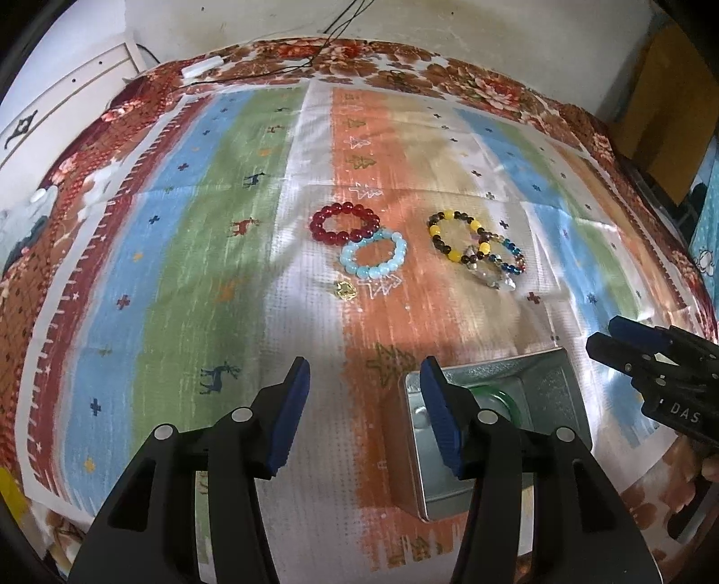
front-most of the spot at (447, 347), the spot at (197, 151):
The spot at (447, 347).
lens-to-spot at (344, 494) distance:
16.1cm.
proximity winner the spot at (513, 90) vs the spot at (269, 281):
The spot at (269, 281).
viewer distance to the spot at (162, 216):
26.7cm.
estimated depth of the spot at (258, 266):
25.0cm.
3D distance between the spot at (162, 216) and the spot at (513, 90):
108.7cm.
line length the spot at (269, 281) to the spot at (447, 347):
17.2cm.
